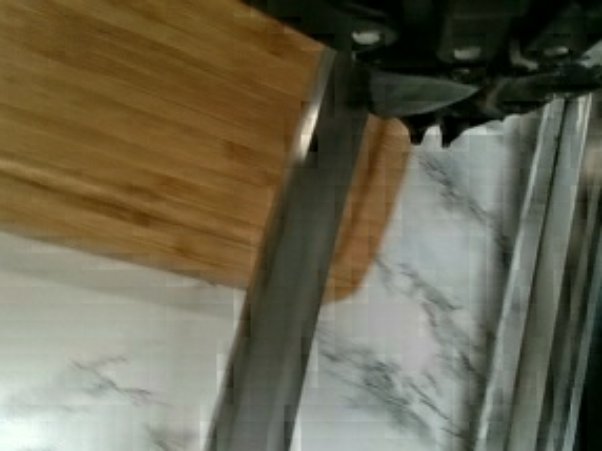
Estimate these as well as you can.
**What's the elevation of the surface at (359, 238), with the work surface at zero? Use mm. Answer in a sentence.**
It's 19 mm up.

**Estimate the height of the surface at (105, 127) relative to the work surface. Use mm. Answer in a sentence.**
It's 21 mm up.

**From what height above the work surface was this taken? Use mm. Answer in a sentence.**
The camera is at 263 mm.

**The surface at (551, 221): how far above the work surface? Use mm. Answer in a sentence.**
Its height is 35 mm.

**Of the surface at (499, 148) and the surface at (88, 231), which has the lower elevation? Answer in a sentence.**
It's the surface at (499, 148).

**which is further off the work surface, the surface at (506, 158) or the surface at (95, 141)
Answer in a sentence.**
It's the surface at (95, 141).

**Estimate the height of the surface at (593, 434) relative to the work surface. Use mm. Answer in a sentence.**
Its height is 58 mm.

